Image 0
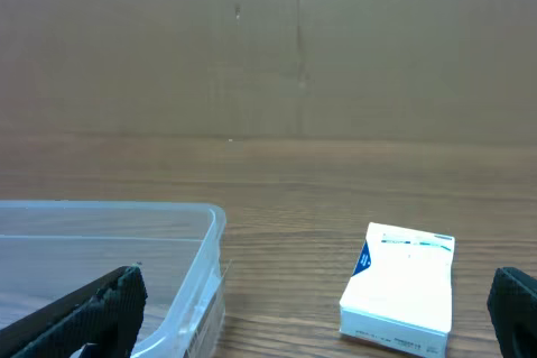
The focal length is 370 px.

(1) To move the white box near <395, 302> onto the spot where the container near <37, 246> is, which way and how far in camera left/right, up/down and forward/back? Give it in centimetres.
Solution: Left 31.2 centimeters, up 2.9 centimeters, forward 5.2 centimeters
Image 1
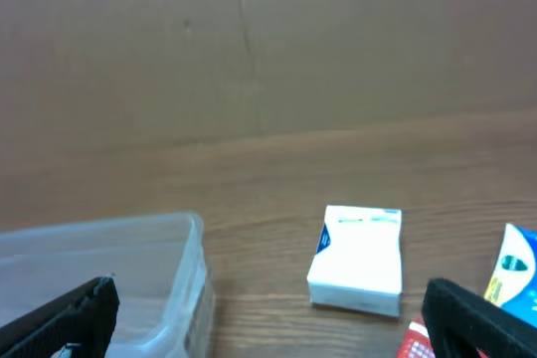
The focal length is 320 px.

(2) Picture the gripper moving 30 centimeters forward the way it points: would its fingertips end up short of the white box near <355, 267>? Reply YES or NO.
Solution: NO
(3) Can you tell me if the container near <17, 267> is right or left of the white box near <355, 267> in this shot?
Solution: Left
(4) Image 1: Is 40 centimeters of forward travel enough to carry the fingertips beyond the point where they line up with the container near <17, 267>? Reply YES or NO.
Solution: YES
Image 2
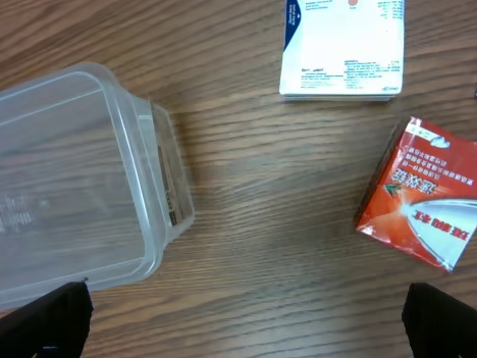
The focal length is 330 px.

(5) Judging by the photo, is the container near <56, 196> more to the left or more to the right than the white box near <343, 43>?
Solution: Left
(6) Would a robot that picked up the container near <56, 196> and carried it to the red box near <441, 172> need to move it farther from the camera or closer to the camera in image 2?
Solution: Closer
